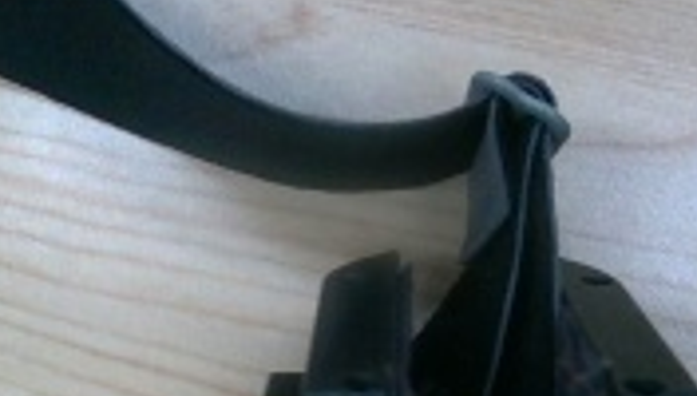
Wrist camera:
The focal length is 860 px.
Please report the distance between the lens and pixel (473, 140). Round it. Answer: 0.10 metres
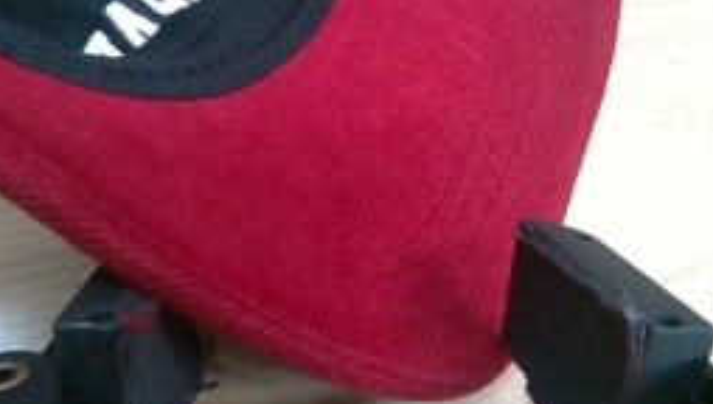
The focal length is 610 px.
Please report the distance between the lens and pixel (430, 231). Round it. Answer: 0.12 metres
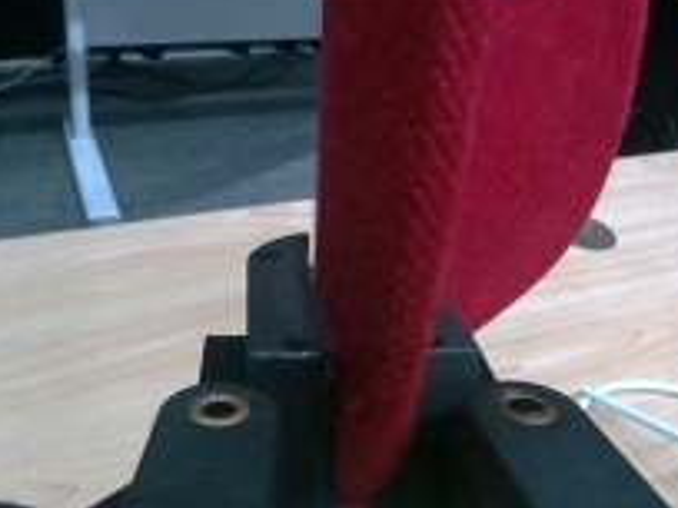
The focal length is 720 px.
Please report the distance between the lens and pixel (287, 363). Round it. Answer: 0.08 metres
